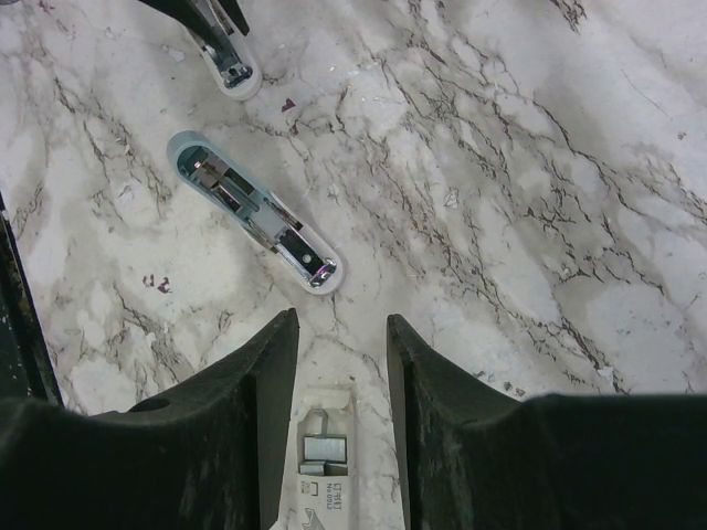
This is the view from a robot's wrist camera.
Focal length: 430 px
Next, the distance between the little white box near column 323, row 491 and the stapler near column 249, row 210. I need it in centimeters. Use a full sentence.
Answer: The distance from the little white box near column 323, row 491 to the stapler near column 249, row 210 is 16 centimeters.
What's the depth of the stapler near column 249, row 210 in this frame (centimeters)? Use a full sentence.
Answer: The estimated depth of the stapler near column 249, row 210 from the camera is 24 centimeters.
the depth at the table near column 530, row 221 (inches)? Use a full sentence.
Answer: From the viewpoint of this photo, the table near column 530, row 221 is 9 inches away.
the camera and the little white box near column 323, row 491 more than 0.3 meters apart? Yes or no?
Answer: no
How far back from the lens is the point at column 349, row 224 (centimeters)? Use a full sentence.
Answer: The estimated depth of the point at column 349, row 224 from the camera is 25 centimeters.
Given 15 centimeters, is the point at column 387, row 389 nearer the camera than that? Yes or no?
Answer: no
